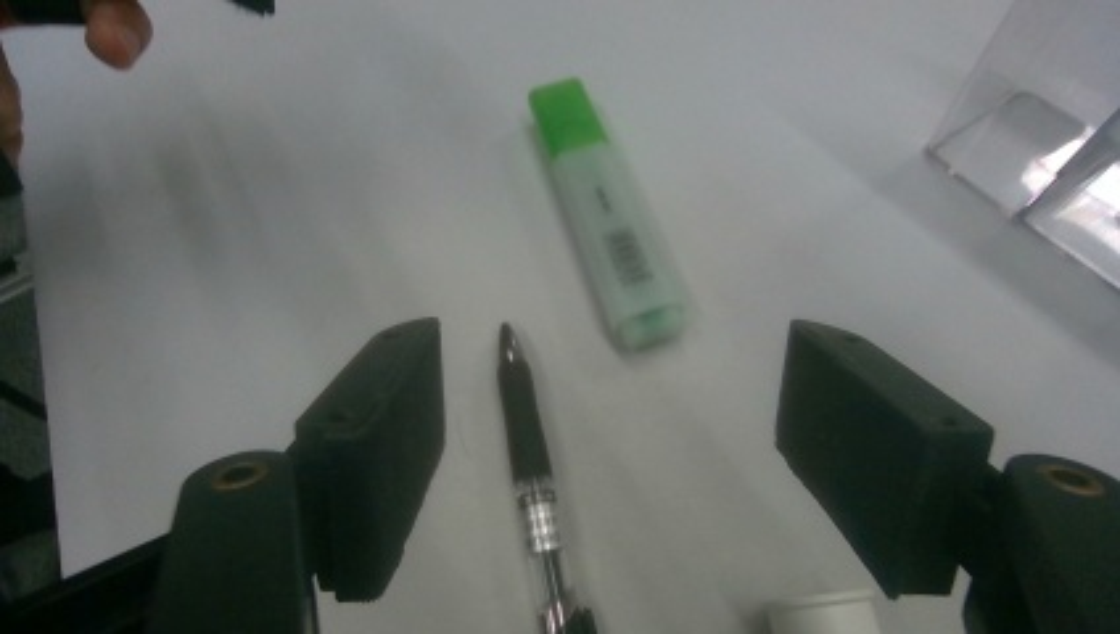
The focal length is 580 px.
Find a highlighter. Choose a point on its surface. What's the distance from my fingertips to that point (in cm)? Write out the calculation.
Where the fingertips would meet: at (604, 350), depth ~ 11.2 cm
Highlighter: at (627, 268), depth ~ 19.4 cm
Ahead = object depth - fingertip depth = 19.4 - 11.2 = 8.2 cm
Right of the fingertips ~ 1.4 cm
Down from the fingertips ~ -2.3 cm
Straight-line distance = sqrt(ahead**2 + right**2 + down**2) = sqrt(8.2**2 + 1.4**2 + (-2.3)**2) = 8.6 cm
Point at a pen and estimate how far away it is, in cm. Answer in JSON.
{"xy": [526, 442], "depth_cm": 17.4}
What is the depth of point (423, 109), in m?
0.265
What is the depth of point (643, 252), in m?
0.196
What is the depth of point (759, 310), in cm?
20.0
